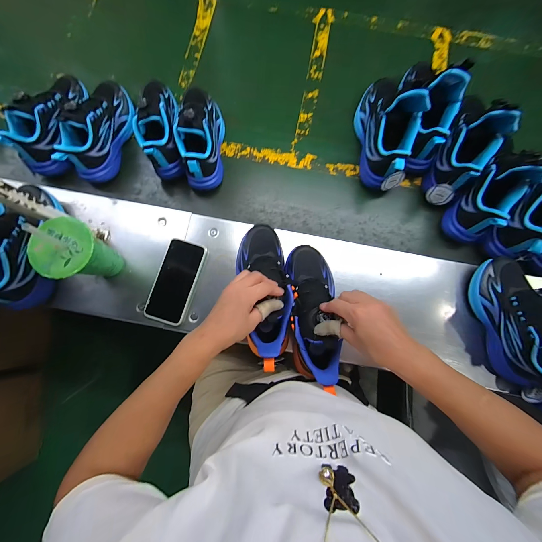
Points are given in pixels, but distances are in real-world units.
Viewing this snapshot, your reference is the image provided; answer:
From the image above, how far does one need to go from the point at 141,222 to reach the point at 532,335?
722 mm

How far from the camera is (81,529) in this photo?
21.1cm

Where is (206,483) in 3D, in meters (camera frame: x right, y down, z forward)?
(-0.055, 0.181, 0.220)

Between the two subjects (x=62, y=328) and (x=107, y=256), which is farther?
(x=62, y=328)

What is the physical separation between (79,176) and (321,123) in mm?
547

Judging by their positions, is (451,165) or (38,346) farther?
(38,346)

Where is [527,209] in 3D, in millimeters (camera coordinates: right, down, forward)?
(476, -114, 480)

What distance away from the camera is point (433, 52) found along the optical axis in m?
0.651

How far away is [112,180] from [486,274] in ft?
2.617

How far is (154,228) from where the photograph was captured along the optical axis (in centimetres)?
53.0

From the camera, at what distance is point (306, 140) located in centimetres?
59.9

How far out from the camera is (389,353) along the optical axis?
1.015 ft

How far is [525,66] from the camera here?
0.648m

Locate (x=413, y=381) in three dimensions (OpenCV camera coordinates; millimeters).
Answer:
(167, 129, 303)

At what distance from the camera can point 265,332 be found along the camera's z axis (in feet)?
1.527

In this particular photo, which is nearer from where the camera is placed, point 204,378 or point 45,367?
point 204,378

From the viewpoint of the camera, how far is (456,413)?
290 millimetres

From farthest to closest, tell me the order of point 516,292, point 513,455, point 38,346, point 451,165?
1. point 38,346
2. point 451,165
3. point 516,292
4. point 513,455

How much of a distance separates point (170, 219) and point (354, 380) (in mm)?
515

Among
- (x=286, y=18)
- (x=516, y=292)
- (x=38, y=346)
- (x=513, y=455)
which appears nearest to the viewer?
(x=513, y=455)

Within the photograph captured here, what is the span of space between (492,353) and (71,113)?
2.947ft

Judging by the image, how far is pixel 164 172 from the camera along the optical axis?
0.534 m

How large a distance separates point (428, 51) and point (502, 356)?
0.733 meters
